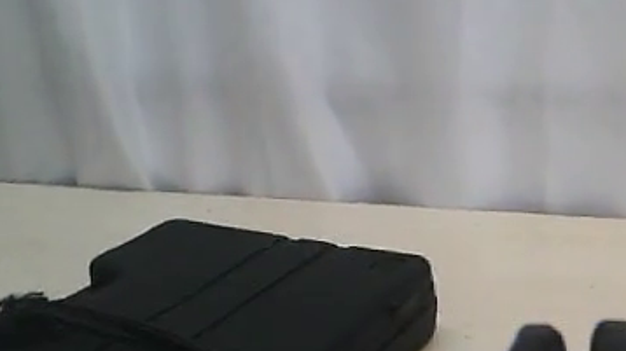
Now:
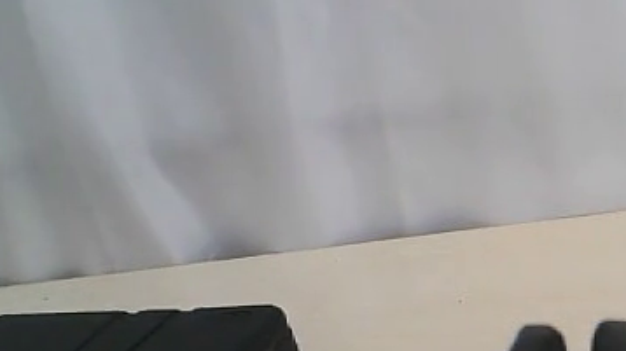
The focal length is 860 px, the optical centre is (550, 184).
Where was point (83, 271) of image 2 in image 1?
[246, 191]
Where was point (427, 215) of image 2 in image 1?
[570, 197]
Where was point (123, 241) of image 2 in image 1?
[286, 170]
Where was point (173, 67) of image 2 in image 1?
[361, 15]
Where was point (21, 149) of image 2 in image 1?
[213, 69]
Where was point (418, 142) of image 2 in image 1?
[575, 124]
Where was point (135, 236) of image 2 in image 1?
[298, 168]
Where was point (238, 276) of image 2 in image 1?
[384, 223]
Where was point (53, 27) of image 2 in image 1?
out of view
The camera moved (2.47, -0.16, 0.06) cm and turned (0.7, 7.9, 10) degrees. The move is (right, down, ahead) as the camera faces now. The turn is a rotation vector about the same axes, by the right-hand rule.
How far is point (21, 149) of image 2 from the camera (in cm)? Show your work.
Match in image 1: (213, 69)
Lens distortion: too large to triangulate
Depth ≈ 74.2 cm
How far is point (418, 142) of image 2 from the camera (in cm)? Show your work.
Match in image 1: (575, 124)
Lens distortion: small
With the camera's turn undone = (575, 124) rotated by (-0.7, -7.9, -10) degrees = (447, 141)
Shift in x = 447 - 418 = 29 px
Pixels from centre = 447 - 550 = -103 px
Depth = (focal length × move right - pixels from centre × move ahead) / shift = (860 × 2.47 - (-103) × 0.06) / 29 = (2124.2 - (-6.18)) / 29 = 2130.38 / 29 = 73.5 cm
